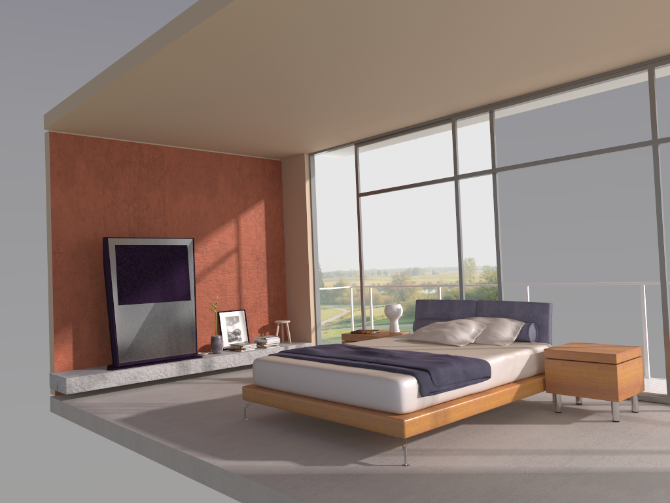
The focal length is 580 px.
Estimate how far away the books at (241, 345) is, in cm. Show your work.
Opposite edges: (228, 346), (256, 345)
Actual size ≈ 39.5 cm
Size in pixels = √((256 - 228)² + (346 - 345)²) = 28 px
Depth = focal length × actual size / size in pixels = 580 × 39.5 / 28 = 818.2 cm
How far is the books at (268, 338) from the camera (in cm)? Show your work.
Opposite edges: (253, 339), (279, 336)
Actual size ≈ 37.5 cm
Size in pixels = √((279 - 253)² + (339 - 336)²) = 26 px
Depth = focal length × actual size / size in pixels = 580 × 37.5 / 26 = 836.5 cm
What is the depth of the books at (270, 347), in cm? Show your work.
Opposite edges: (257, 347), (280, 346)
Actual size ≈ 33.8 cm
Size in pixels = √((280 - 257)² + (347 - 346)²) = 23 px
Depth = focal length × actual size / size in pixels = 580 × 33.8 / 23 = 852.3 cm
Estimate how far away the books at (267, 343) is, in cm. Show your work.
Opposite edges: (257, 344), (279, 342)
Actual size ≈ 32.9 cm
Size in pixels = √((279 - 257)² + (344 - 342)²) = 22 px
Depth = focal length × actual size / size in pixels = 580 × 32.9 / 22 = 867.4 cm
